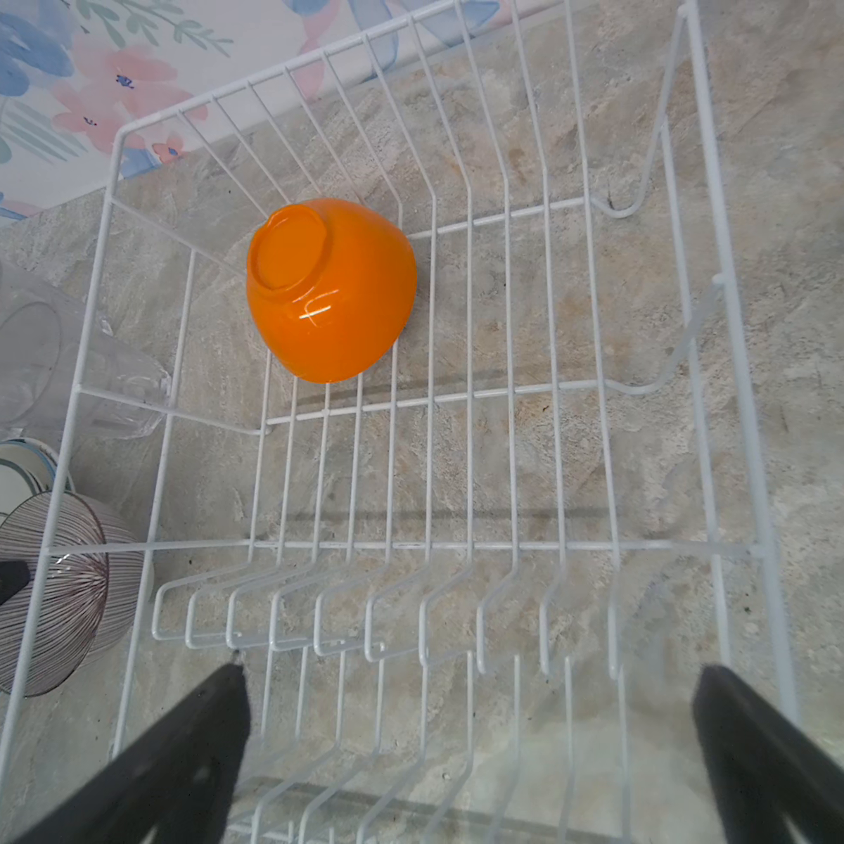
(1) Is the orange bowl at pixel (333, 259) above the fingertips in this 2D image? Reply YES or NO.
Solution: YES
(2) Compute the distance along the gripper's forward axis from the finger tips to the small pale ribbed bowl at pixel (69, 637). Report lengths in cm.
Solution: 16.2 centimeters
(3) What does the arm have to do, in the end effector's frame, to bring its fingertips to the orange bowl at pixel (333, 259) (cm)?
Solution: Left 7.6 centimeters, up 4.4 centimeters, forward 22.1 centimeters
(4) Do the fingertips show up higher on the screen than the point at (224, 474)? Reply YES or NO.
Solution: NO
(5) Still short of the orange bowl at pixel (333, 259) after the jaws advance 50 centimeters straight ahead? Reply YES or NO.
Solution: NO
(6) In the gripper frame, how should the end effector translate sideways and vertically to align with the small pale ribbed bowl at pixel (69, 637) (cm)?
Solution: Left 26.5 centimeters, down 17.4 centimeters
